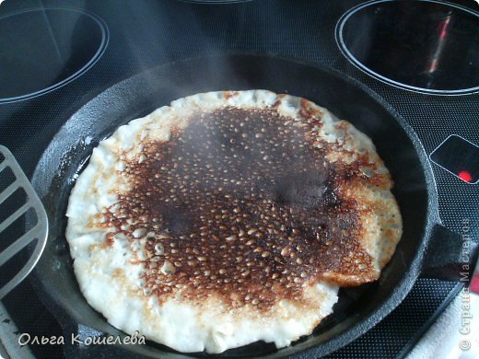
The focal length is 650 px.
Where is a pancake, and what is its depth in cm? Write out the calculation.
Position in the image: (229, 220)
Edge pixels: (72, 248), (390, 192)
Apparent size = √((390 − 72)² + (248 − 192)²) = 323 px
Actual size ≈ 21.0 cm
Depth = focal length × actual size ÷ apparent size = 650 × 21.0 ÷ 323 = 42.3 cm
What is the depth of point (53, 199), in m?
0.440
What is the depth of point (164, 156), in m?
0.462
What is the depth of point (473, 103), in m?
0.509
